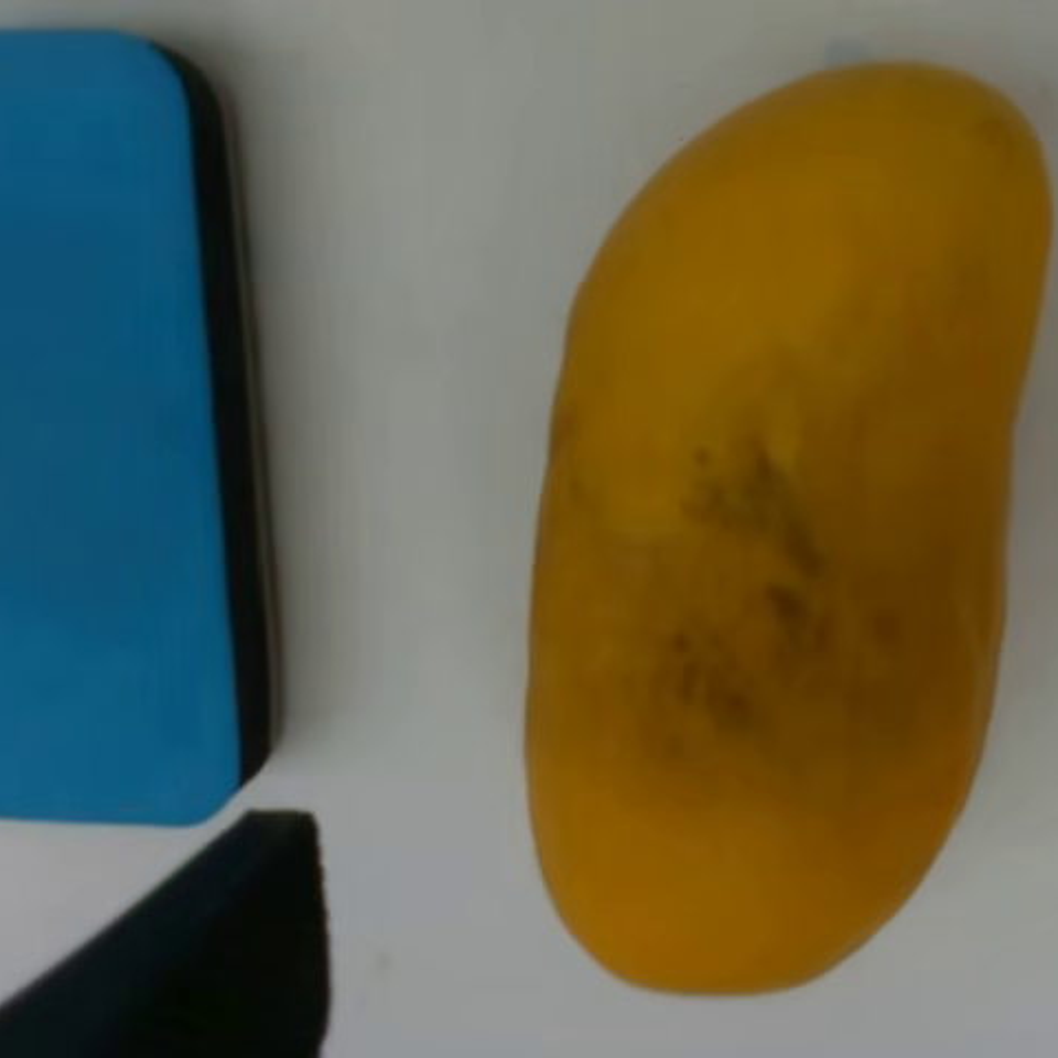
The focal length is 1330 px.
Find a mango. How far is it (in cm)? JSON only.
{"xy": [768, 594], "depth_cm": 14.9}
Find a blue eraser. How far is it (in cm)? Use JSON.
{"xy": [122, 541], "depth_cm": 19.0}
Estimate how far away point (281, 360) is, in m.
0.200
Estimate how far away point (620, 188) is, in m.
0.190
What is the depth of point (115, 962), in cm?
9.1
